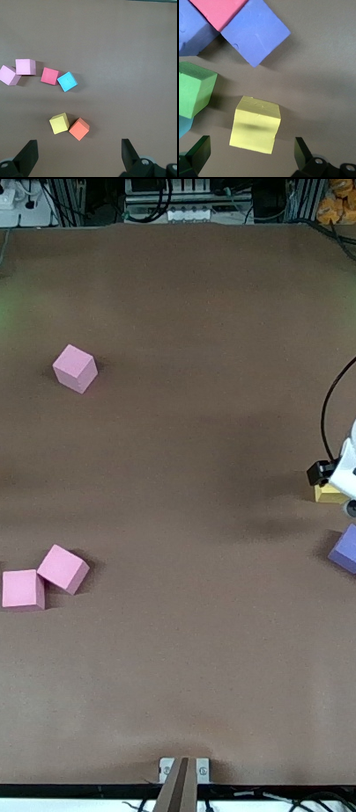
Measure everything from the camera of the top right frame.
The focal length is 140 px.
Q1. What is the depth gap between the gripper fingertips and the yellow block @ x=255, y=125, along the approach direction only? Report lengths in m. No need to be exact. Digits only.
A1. 0.03

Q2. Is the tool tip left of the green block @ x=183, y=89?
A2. no

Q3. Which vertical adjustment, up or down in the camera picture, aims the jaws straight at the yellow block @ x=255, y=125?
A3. up

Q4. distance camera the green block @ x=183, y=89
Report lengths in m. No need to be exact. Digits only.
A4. 0.19

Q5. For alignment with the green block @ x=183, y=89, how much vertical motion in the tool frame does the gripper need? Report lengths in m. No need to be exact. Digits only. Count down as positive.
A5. -0.06

